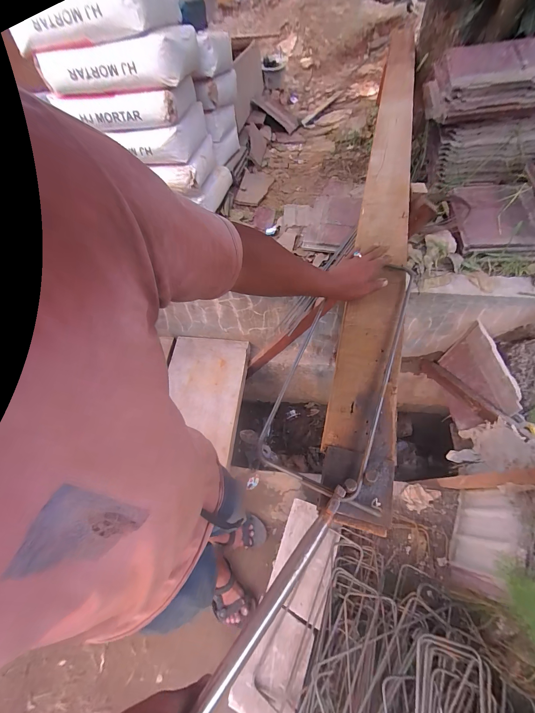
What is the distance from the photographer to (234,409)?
1376mm

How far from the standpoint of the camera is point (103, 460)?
224 millimetres

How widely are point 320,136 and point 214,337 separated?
4.949ft

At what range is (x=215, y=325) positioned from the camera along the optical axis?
1.468m

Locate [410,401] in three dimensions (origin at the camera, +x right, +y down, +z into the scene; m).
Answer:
(0.871, 0.272, 1.750)

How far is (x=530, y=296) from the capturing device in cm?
105.4

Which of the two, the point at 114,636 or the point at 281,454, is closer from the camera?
the point at 114,636

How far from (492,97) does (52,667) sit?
2.463 meters

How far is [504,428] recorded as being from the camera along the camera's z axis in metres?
0.961

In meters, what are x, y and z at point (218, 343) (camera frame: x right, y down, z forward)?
(-0.270, -0.073, 1.570)

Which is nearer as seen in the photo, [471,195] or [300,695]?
[300,695]

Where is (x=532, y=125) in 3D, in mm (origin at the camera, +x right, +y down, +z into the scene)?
(1017, -884, 1098)

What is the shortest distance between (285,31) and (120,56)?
62.49 inches

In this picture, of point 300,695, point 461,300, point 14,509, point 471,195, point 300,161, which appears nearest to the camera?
point 14,509

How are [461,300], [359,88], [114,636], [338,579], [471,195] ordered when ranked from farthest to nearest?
1. [359,88]
2. [471,195]
3. [461,300]
4. [338,579]
5. [114,636]

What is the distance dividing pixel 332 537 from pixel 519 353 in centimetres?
102.1

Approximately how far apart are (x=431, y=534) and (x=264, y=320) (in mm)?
1093

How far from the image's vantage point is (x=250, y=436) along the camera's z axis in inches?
75.40

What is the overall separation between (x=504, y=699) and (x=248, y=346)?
141.0 centimetres

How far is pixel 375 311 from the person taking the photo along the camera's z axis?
0.574 m

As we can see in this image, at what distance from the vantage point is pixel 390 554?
1.064m

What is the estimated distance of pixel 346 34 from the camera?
1.931 m
